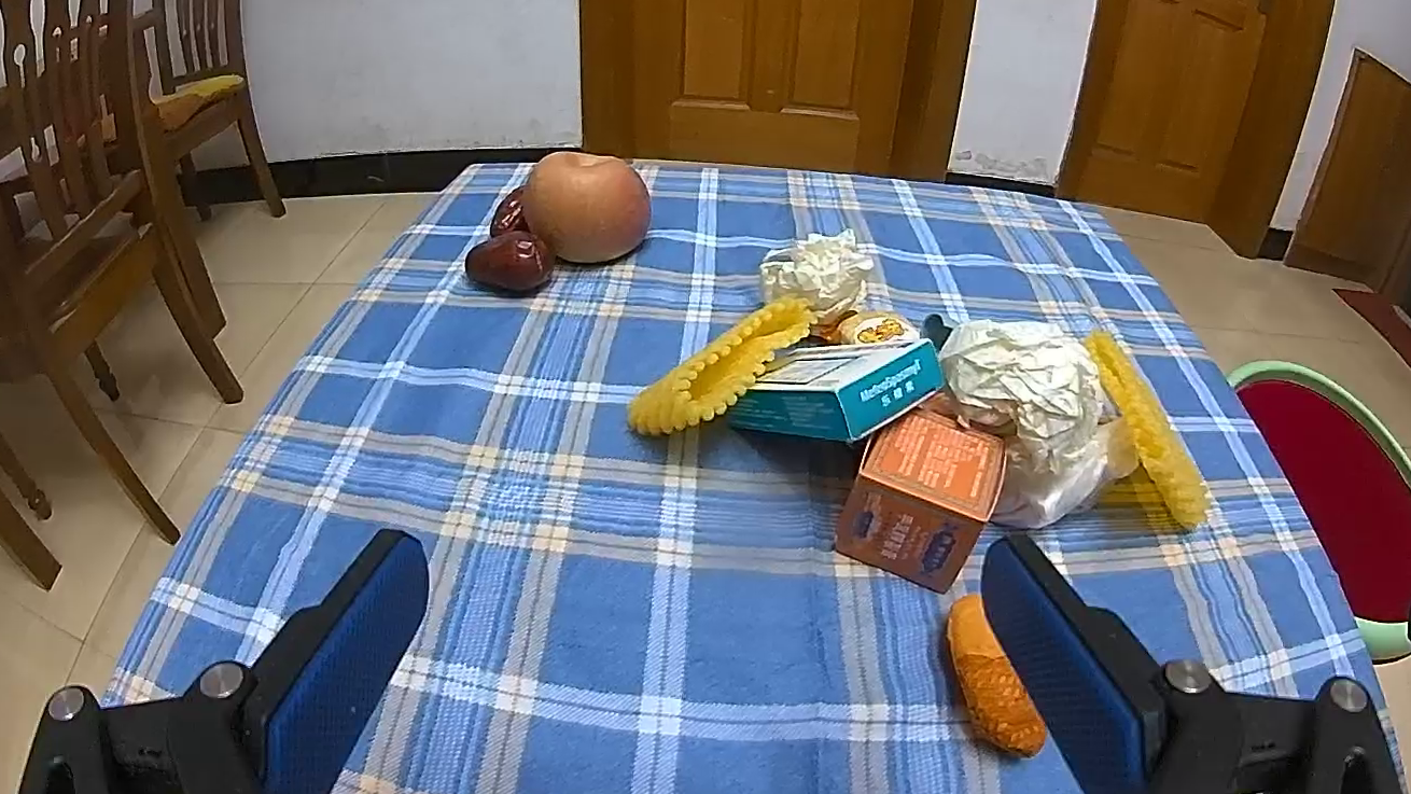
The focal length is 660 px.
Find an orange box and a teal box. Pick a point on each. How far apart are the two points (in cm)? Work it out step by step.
Orange box: pixel (930, 482), depth ~ 21.0 cm
Teal box: pixel (834, 394), depth ~ 21.4 cm
Offset in the image plane ~ 4.4 cm
Depth offset = 21.4 - 21.0 = 0.4 cm
Total distance = sqrt(offset in the image plane**2 + depth offset**2) = sqrt(4.4**2 + 0.4**2) = 4.4 cm
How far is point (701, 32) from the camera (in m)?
1.694
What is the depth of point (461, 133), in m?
1.643
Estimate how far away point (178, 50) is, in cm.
129.9
